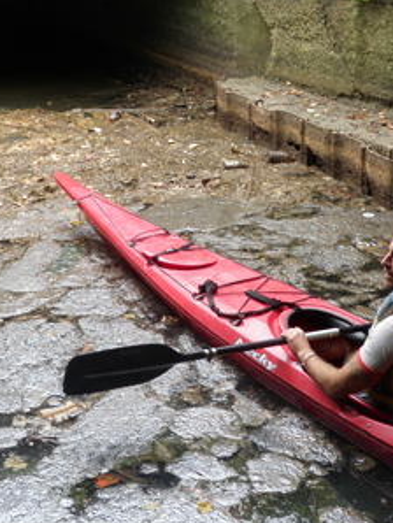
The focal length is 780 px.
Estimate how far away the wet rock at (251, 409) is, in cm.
324.3
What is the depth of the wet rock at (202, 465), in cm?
289.6
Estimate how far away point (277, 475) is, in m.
2.873
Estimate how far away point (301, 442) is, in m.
3.059
